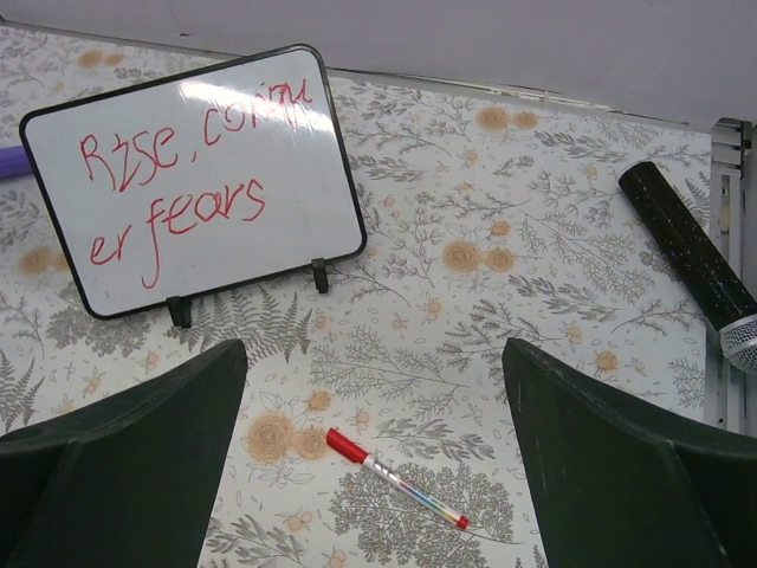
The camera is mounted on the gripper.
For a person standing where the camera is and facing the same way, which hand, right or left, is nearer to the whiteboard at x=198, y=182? left
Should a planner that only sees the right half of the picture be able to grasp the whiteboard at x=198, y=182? no
